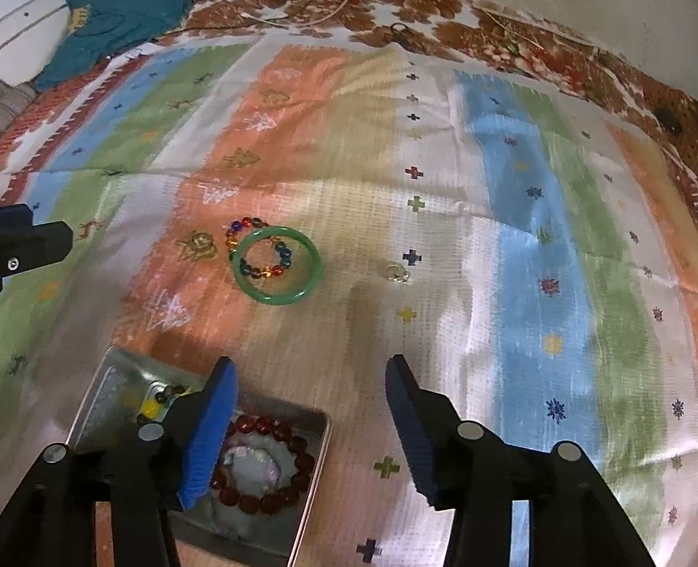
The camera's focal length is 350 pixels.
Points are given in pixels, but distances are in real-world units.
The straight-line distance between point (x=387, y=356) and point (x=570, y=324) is 183 mm.
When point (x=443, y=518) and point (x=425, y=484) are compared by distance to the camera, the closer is point (x=425, y=484).
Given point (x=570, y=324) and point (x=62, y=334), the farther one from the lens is point (x=570, y=324).
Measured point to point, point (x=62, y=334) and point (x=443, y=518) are 333 mm apart.
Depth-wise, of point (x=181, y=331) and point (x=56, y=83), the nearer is point (x=181, y=331).
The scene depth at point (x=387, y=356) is 251 mm.
